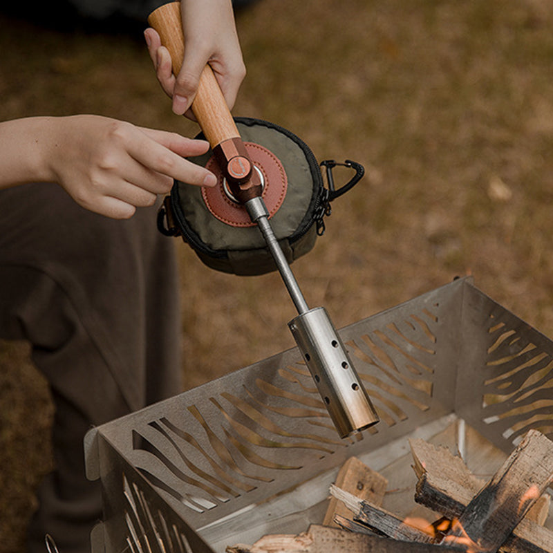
Can you estimate how wide the olive green pouch at (283, 221) actually is? I need it in m.
=> About 0.129 m
Need depth of the olive green pouch at (283, 221) from the camera. I need it in m.
=> About 0.858 m
I'd like the real length of the metal nozzle shaft at (276, 252), please. I need it in m.
=> About 0.098 m
Checking: how far is the metal nozzle shaft at (276, 252) from my camera right now? I need it in m.
=> About 0.822 m
Estimate the distance between the camera and the black carabiner at (348, 184). I need it in m.
=> About 0.878 m
